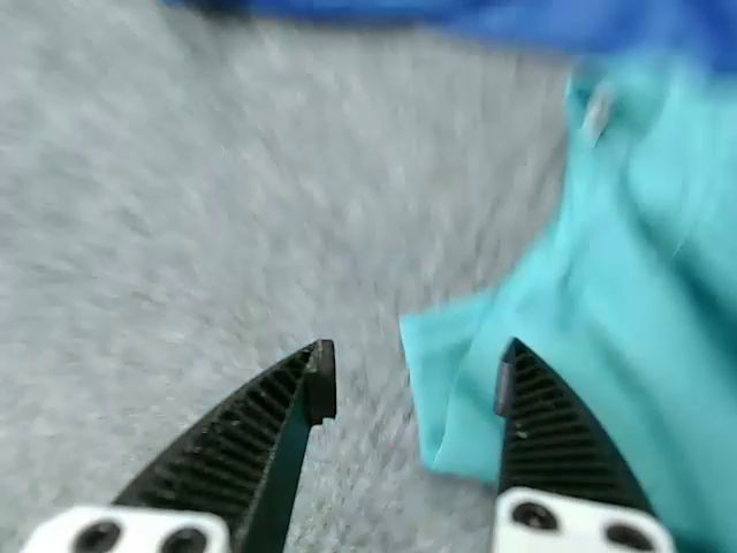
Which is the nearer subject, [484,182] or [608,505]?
[608,505]

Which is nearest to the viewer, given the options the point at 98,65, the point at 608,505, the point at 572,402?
the point at 608,505

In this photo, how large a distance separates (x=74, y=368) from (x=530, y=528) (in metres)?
0.190

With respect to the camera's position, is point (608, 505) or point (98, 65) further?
point (98, 65)

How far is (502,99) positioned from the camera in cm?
19.8

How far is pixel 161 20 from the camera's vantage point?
0.755ft

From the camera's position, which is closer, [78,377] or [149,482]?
[149,482]

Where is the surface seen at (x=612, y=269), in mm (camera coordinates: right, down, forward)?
(90, -1, 184)

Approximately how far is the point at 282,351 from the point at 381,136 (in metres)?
0.091

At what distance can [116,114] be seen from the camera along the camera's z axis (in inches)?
8.87

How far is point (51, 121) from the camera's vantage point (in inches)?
9.07

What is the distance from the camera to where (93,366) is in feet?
0.678

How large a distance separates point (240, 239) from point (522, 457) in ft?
0.470

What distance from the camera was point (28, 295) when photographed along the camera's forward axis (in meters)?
0.217

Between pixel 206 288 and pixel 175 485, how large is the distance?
0.127 meters

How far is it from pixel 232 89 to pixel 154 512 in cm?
18.2

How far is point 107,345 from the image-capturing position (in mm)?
207

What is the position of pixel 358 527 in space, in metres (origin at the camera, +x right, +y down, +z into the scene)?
(0.001, 0.086, 0.178)

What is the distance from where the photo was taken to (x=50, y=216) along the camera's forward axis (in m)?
0.222

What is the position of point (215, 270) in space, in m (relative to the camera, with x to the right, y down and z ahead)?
(-0.054, 0.000, 0.205)

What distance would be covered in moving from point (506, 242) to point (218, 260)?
0.358 ft

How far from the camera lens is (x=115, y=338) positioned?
0.679 feet

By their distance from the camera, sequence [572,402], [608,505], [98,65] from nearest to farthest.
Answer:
[608,505] < [572,402] < [98,65]
